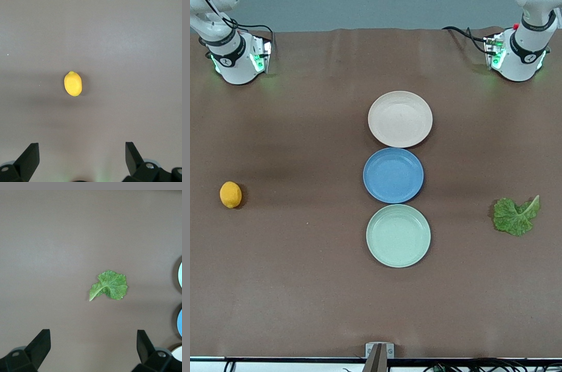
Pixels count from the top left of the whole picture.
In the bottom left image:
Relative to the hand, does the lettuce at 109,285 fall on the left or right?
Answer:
right
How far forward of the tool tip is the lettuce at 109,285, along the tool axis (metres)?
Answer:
0.444
